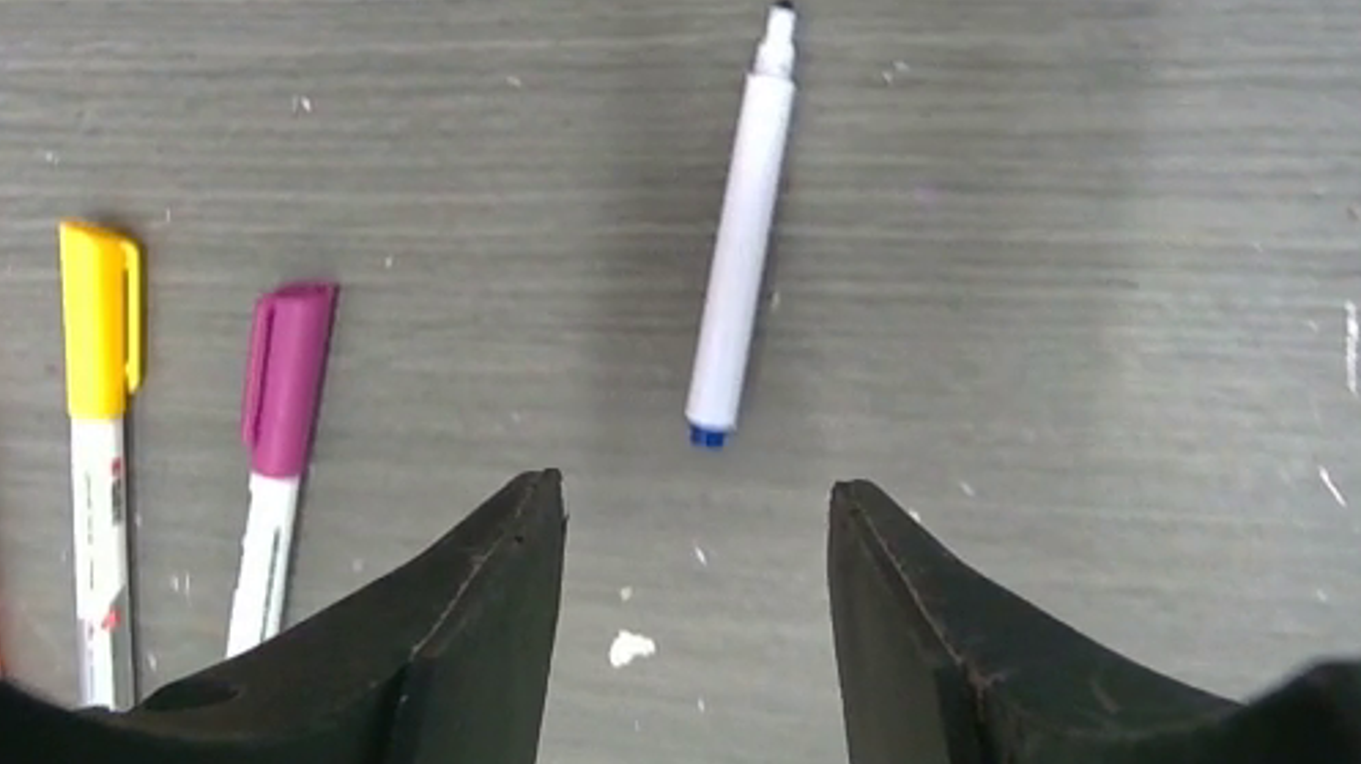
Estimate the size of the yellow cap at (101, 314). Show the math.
Actual size: about 4.1 cm
Opposite edges: (101, 228), (101, 417)
Size in the image = 417 - 228 = 189 px
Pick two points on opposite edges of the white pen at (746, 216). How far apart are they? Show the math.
Actual size: about 8.4 cm
Opposite edges: (706, 447), (784, 2)
Size in the image = sqrt((784 - 706)^2 + (447 - 2)^2) = 452 px
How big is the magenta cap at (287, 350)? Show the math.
Actual size: about 4.1 cm
Opposite edges: (267, 473), (299, 284)
Size in the image = sqrt((299 - 267)^2 + (473 - 284)^2) = 192 px
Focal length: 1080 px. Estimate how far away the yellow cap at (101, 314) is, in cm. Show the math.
Distance = focal length * actual size / size in the image = 1080 * 4.1 / 189 = 23.4 cm
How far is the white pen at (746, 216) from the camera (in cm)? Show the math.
Distance = focal length * actual size / size in the image = 1080 * 8.4 / 452 = 20.1 cm
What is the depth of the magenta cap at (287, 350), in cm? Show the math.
Distance = focal length * actual size / size in the image = 1080 * 4.1 / 192 = 23.1 cm
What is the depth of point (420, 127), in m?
0.21
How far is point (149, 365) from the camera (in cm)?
23.5
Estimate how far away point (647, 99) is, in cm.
20.5
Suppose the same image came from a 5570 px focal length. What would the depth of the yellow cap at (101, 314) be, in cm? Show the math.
Distance = focal length * actual size / size in the image = 5570 * 4.1 / 189 = 120.8 cm
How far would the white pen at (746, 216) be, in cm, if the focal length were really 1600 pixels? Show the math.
Distance = focal length * actual size / size in the image = 1600 * 8.4 / 452 = 29.7 cm
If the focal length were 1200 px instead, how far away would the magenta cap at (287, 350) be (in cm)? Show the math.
Distance = focal length * actual size / size in the image = 1200 * 4.1 / 192 = 25.6 cm
